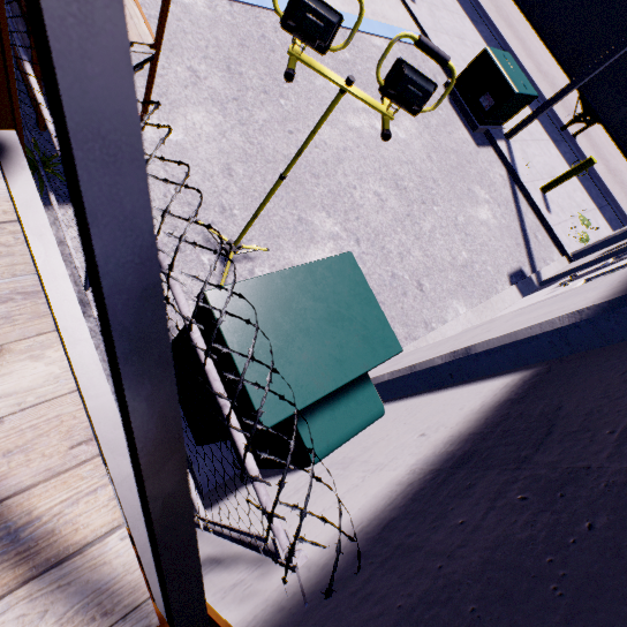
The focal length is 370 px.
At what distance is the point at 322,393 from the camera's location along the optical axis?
7.69 ft

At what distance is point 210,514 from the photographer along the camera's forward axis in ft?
7.84

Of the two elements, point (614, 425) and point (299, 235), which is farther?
point (299, 235)

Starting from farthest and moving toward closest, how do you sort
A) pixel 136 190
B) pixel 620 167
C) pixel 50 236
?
pixel 620 167, pixel 50 236, pixel 136 190

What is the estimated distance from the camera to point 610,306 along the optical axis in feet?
6.42

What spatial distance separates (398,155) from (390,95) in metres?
4.93

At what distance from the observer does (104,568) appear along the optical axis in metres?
1.01

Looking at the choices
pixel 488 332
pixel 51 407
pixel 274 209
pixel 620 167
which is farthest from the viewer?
pixel 620 167

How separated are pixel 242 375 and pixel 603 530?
92 centimetres

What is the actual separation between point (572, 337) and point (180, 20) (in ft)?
21.0

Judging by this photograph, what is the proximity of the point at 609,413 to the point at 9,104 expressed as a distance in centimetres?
240

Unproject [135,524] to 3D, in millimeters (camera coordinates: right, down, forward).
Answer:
(-563, 661, 1171)

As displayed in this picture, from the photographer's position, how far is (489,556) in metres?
0.93

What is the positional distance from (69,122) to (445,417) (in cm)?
211

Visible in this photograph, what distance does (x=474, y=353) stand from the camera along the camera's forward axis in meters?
2.58

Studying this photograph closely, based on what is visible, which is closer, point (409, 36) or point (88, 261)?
point (88, 261)

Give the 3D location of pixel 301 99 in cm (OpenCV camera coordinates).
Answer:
(-21, -358, 597)

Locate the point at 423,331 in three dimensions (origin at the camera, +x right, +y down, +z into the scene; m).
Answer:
(1.59, 0.24, 5.47)

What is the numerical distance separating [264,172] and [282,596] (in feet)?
15.6

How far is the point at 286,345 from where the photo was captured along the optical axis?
2.33 m

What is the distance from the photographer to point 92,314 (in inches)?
127

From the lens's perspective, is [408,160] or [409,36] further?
[408,160]

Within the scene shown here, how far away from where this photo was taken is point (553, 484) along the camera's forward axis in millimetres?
1080
